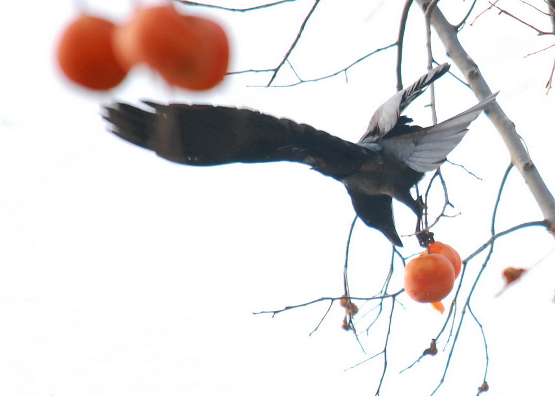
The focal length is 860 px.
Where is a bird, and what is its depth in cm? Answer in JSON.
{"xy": [307, 143], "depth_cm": 118.2}
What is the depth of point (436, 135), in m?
1.197
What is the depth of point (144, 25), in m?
0.590
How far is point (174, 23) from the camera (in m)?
0.598
